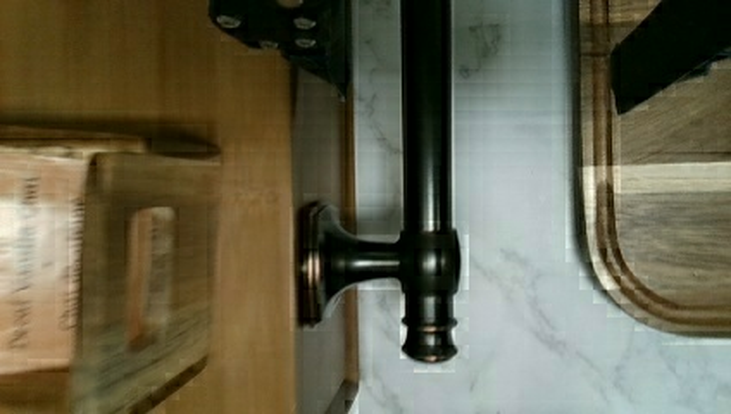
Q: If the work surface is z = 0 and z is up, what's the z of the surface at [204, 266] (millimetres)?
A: 137
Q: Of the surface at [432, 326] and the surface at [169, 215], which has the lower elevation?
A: surface at [432, 326]
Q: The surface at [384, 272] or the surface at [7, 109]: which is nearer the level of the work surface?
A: surface at [384, 272]
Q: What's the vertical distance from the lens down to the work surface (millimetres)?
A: 309
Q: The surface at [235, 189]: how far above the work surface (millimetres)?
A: 129
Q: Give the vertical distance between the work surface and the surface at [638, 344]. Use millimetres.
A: 0
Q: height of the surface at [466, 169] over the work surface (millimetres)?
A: 0
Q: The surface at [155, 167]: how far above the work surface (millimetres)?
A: 170
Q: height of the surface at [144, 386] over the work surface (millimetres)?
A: 171
